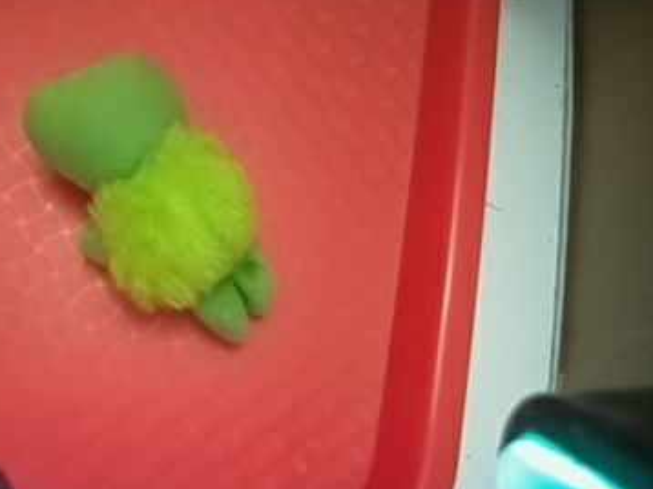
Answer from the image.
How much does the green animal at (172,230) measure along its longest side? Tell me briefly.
From one end to the other, the green animal at (172,230) is roughly 7.1 cm.
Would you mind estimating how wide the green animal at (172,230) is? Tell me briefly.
A gripper closing on the green animal at (172,230) needs an opening of about 4.3 cm.
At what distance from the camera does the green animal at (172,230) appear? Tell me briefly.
Seen from the camera, the green animal at (172,230) lies at a depth of 13.0 cm.
